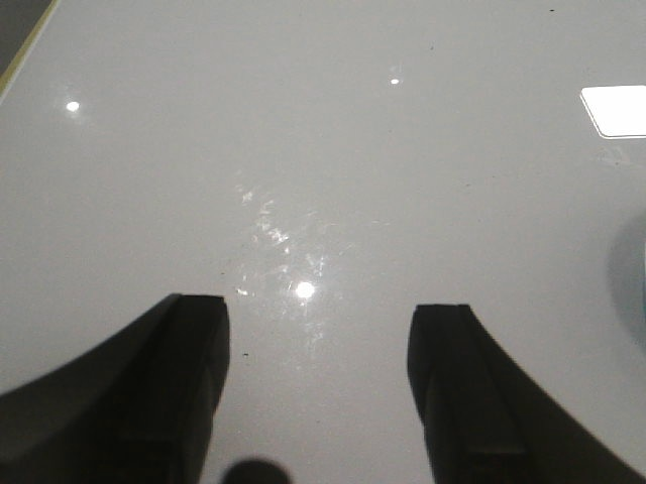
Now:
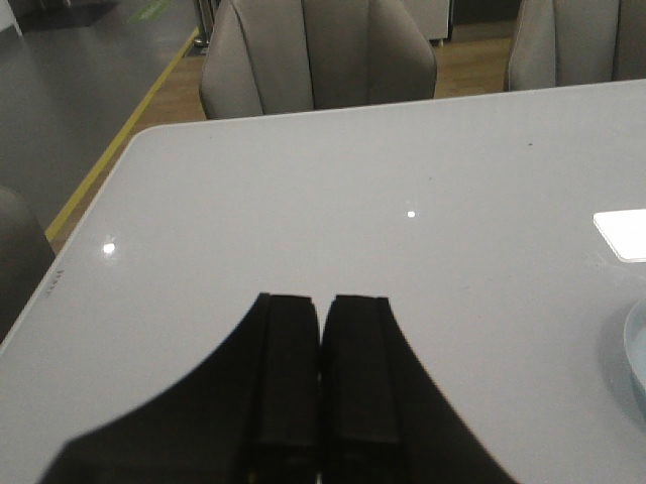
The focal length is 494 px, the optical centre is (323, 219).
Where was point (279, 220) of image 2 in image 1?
[253, 98]
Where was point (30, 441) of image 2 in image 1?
out of view
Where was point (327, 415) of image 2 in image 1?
on the gripper
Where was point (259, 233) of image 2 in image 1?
[230, 114]
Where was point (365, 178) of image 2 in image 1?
[358, 49]
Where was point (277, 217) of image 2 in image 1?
[250, 94]
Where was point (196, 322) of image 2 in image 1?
[154, 220]
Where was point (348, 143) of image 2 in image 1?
[338, 2]
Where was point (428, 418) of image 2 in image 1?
on the gripper
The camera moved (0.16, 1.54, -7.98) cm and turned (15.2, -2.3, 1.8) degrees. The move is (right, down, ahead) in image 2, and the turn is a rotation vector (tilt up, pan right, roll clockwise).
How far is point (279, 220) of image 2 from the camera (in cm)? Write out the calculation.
In image 1: (253, 98)
Lens distortion: small
With the camera's turn undone = (253, 98) rotated by (-15.2, 2.3, -1.8) degrees = (273, 234)
Parallax in y = 234 - 220 = 14 px
Pixels from centre = 234 - 219 = 15 px
Depth = (focal length * move down - pixels from centre * move ahead) / parallax = (494 * 1.54 - 15 * (-7.98)) / 14 = (760.76 - (-119.7)) / 14 = 880.46 / 14 = 62.9 cm
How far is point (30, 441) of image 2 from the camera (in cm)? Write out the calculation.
In image 1: out of view, so can't triangulate
Estimated depth ≈ 40.7 cm
